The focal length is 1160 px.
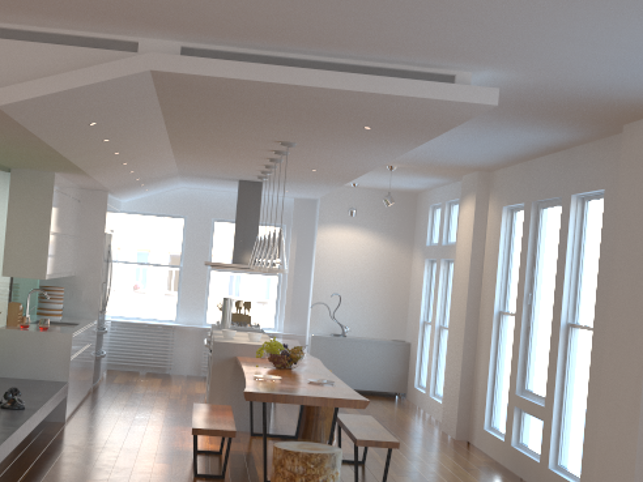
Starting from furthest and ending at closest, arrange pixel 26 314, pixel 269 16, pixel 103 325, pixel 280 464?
1. pixel 103 325
2. pixel 26 314
3. pixel 280 464
4. pixel 269 16

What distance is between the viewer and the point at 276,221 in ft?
52.1

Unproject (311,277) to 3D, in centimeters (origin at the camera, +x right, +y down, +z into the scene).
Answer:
(-13, 49, 1560)

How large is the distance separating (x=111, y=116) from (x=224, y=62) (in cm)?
152

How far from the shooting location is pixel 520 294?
10.1 m

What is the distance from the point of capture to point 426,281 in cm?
1462

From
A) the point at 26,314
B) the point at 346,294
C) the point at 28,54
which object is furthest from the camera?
the point at 346,294

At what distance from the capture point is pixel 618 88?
6268 mm

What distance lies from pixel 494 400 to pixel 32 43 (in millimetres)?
6403

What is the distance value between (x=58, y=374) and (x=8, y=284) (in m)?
1.07

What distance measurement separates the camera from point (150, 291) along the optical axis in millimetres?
15792

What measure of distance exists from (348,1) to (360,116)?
2173 mm

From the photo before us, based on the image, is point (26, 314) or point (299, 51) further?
point (26, 314)

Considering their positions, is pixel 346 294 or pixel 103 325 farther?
pixel 346 294

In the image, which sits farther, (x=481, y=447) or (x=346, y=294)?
(x=346, y=294)

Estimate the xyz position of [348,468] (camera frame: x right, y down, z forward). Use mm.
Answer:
(218, 1848, 9372)

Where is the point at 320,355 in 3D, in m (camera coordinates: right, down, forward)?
(-0.01, 1.49, 14.94)

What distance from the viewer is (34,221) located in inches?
415

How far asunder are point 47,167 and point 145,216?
5.79 metres

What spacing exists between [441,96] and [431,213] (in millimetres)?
8658

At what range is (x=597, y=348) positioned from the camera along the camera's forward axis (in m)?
8.07

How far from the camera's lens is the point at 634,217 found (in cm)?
727

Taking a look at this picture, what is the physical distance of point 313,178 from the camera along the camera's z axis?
12.0 meters
